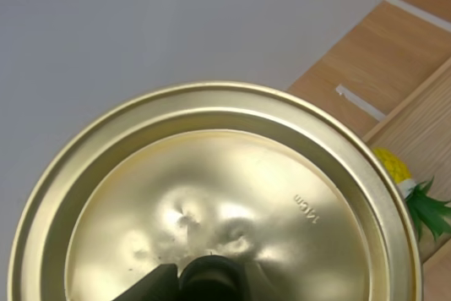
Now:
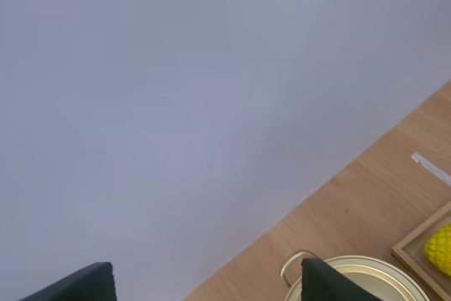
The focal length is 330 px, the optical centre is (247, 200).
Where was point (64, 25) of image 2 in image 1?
out of view
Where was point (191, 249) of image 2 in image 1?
hidden
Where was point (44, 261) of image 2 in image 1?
out of view
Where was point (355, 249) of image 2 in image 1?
hidden
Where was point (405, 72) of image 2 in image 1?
out of view
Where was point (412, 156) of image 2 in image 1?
[336, 89]
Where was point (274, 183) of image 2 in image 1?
hidden
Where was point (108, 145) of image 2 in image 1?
out of view
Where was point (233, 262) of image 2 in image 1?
hidden
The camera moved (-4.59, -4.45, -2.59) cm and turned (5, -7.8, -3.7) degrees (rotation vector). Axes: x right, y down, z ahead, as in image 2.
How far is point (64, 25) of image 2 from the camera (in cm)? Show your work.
In image 1: out of view, so can't triangulate
Depth ≈ 20.3 cm
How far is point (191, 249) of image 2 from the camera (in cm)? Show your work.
In image 1: hidden, so can't triangulate
Depth ≈ 45.5 cm
